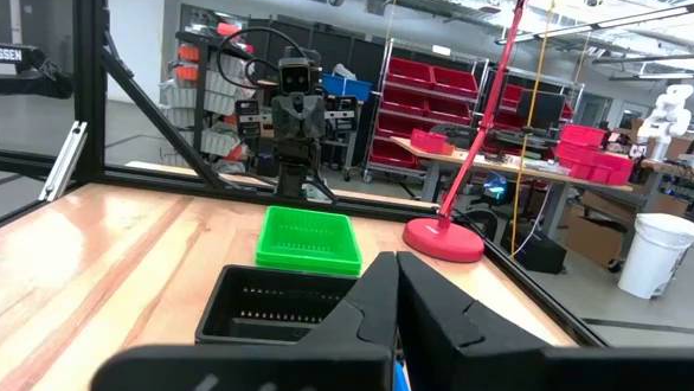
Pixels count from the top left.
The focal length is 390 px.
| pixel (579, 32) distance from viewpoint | 178.9in |
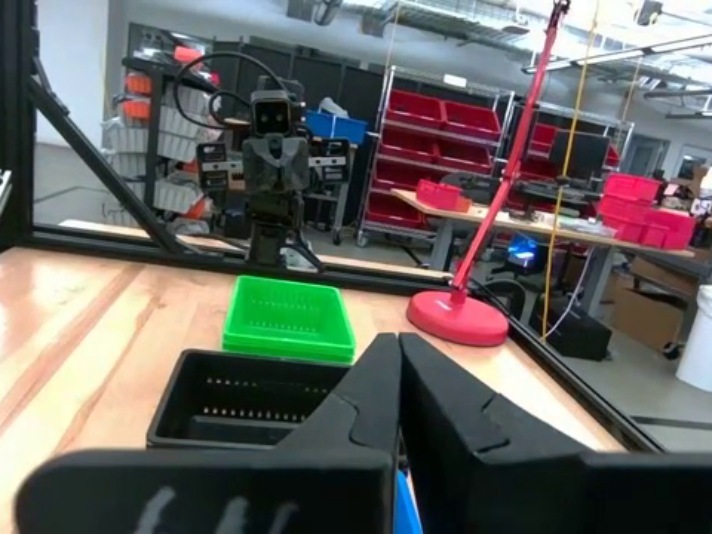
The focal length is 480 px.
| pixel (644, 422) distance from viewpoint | 87.3in |
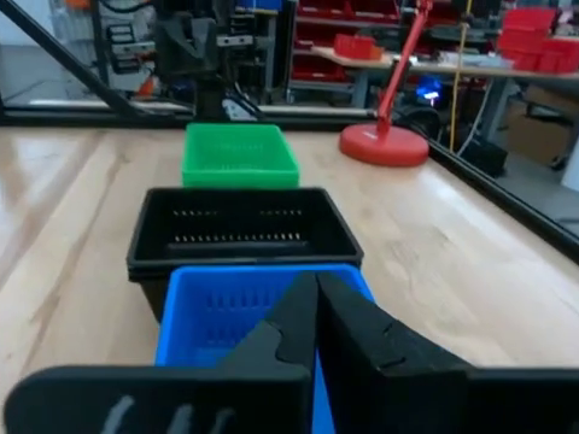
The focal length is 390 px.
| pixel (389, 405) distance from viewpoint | 2.1in |
